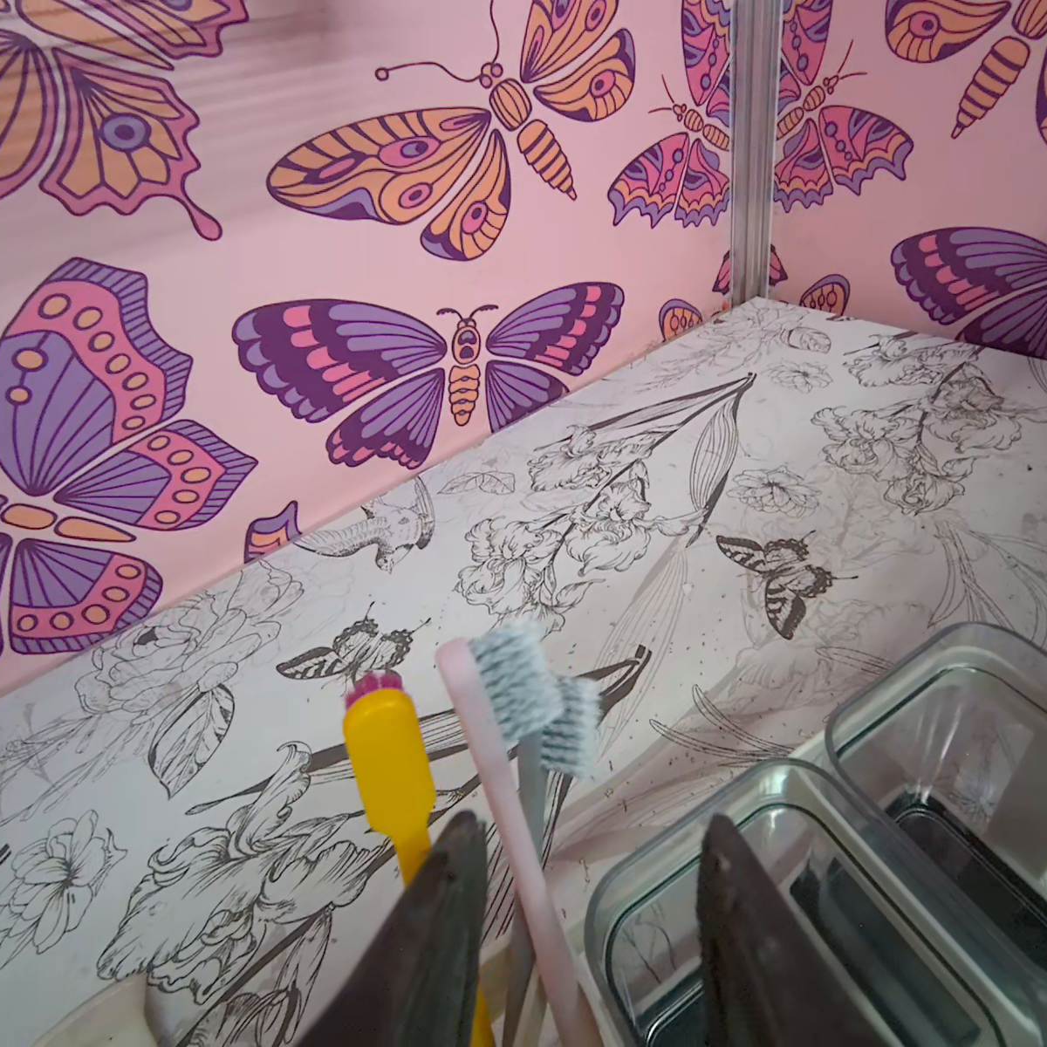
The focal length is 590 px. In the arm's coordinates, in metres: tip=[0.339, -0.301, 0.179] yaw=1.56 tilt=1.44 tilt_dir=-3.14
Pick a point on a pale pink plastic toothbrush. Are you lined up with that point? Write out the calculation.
Pale pink plastic toothbrush: pixel (491, 772)
Where the gripper would land, going straight down: (632, 996)
Error right in the picture ≈ -0.017 m
Error up in the picture ≈ 0.011 m
Picture right, in the arm's axes = (cos(yaw), sin(yaw)) = (cos(1.56), sin(1.56)) = (0.011, 1.000)
Picture up, in the arm's axes = (-sin(yaw), cos(yaw)) = (-1.000, 0.011)
Move = error right × picture right + error up × picture up = -0.017 × (0.011, 1.000) + 0.011 × (-1.000, 0.011) = (-0.011, -0.017) m
New position = tip + move = (0.339, -0.301) + (-0.011, -0.017) = (0.328, -0.318) m
Distance to move = √((-0.011)² + (-0.017)²) = 0.02025 m
Lined up (within 0.02 m)? 0.02025 ≥ 0.02, so no
